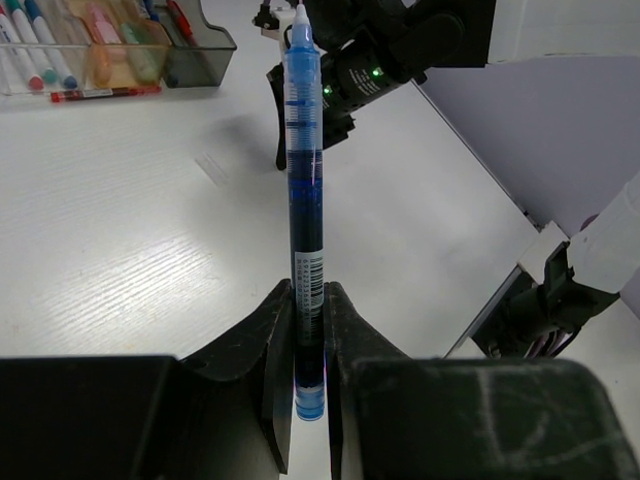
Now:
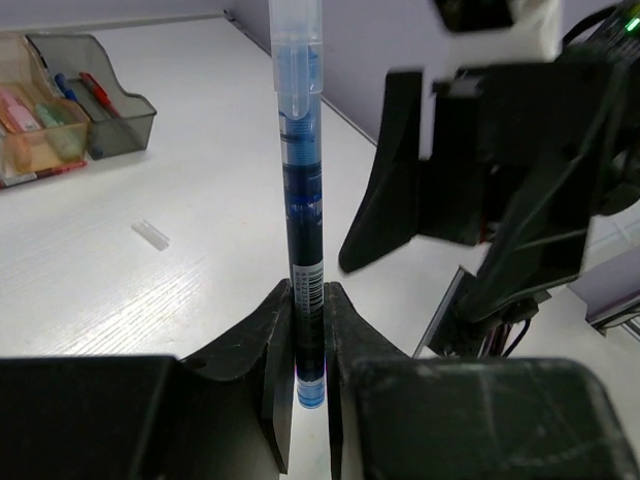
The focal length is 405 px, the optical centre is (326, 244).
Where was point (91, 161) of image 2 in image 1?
[165, 88]
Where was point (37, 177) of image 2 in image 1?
[113, 94]
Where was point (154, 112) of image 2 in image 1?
[234, 46]
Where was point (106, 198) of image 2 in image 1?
[174, 127]
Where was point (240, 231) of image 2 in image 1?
hidden
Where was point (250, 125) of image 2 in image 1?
hidden
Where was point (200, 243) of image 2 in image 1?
[258, 188]
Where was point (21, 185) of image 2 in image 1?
[97, 99]
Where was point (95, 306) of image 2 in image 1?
[149, 229]
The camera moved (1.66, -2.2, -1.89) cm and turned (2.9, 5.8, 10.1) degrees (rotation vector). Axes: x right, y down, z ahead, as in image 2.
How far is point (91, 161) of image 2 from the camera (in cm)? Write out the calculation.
Same point in image 1: (165, 88)
Lens distortion: small
Without the rotation = (165, 88) rotated by (-2.9, -5.8, -10.1) degrees = (94, 139)
Parallax in y = 139 - 161 = -22 px
Pixels from centre = 139 - 244 = -105 px
Depth = (focal length × move down - pixels from centre × move ahead) / parallax = (405 × (-2.2) - (-105) × (-1.89)) / (-22) = (-891 - 198.45) / (-22) = -1089.45 / (-22) = 49.5 cm
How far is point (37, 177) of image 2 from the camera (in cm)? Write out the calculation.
Same point in image 1: (113, 94)
Lens distortion: small
Without the rotation = (113, 94) rotated by (-2.9, -5.8, -10.1) degrees = (39, 153)
Parallax in y = 153 - 177 = -24 px
Pixels from centre = 153 - 244 = -91 px
Depth = (focal length × move down - pixels from centre × move ahead) / parallax = (405 × (-2.2) - (-91) × (-1.89)) / (-24) = (-891 - 171.99) / (-24) = -1062.99 / (-24) = 44.3 cm
